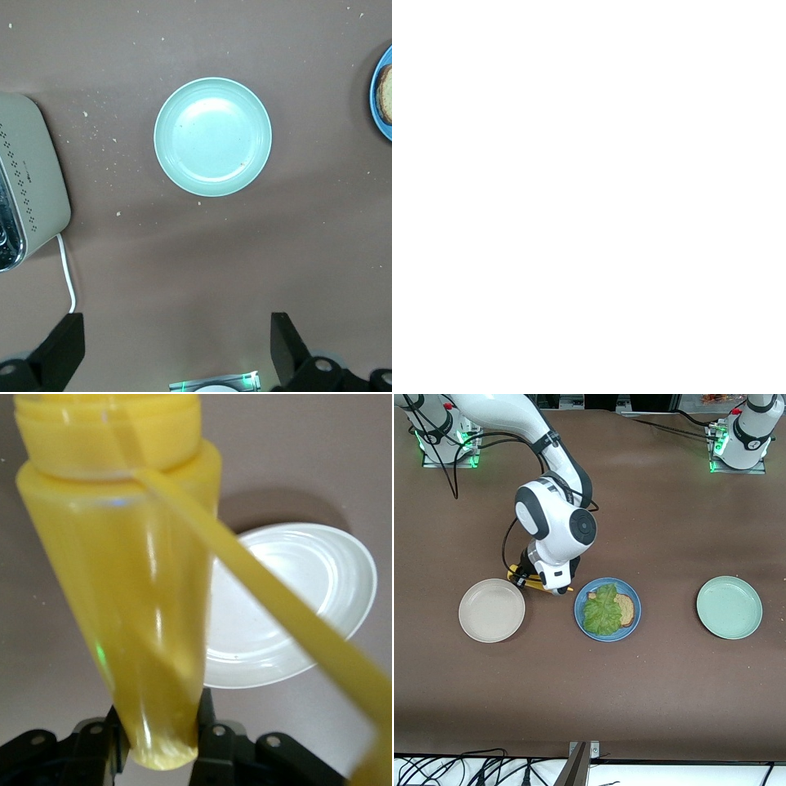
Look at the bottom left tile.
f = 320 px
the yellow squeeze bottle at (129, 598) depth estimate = 3.5 in
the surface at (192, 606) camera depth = 4.0 in
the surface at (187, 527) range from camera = 3.4 in
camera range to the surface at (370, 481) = 10.0 in
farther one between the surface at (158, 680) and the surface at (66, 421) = The surface at (158, 680)
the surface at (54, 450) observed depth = 2.9 in
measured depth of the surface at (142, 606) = 3.6 in
